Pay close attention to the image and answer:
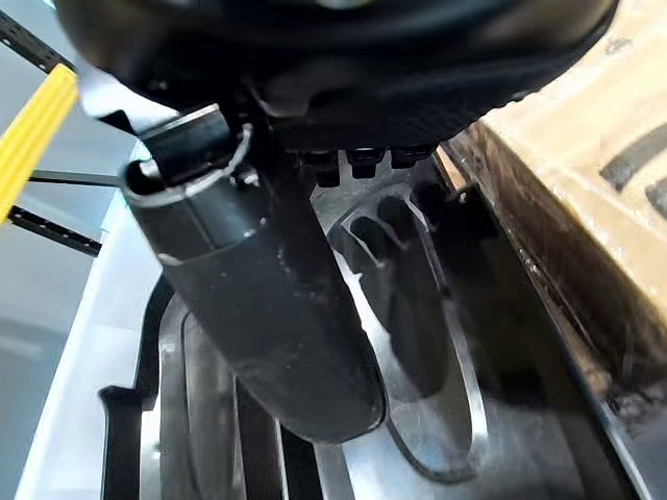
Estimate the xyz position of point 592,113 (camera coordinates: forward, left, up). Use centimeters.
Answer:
(13.2, -10.9, 6.2)

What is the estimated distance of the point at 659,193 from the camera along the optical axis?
4.07 inches

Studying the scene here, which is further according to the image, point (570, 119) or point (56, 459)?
point (56, 459)

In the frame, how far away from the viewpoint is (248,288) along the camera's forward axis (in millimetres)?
59

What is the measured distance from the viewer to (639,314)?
0.097m

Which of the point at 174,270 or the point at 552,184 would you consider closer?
the point at 174,270

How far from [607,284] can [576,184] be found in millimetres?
40

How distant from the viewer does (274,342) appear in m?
0.067

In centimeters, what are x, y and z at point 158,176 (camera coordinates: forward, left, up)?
(5.2, 2.9, 1.4)

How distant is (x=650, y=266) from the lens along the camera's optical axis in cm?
9.5

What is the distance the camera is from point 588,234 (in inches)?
4.39

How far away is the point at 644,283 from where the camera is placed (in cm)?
9.4

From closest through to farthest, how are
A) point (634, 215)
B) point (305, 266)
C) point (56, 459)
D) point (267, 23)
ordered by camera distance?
point (267, 23) < point (305, 266) < point (634, 215) < point (56, 459)

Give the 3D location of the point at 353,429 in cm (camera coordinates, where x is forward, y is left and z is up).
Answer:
(9.1, -0.6, -4.9)

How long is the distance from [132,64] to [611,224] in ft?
0.460

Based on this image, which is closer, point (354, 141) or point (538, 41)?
point (538, 41)

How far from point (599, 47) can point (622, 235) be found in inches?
4.13

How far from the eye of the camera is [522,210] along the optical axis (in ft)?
0.482

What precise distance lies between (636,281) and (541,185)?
5.3 centimetres

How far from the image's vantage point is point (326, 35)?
4.2cm

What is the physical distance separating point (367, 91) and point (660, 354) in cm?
11.6

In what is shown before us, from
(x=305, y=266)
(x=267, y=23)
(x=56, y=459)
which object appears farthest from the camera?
(x=56, y=459)

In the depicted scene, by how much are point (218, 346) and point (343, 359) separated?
29 millimetres
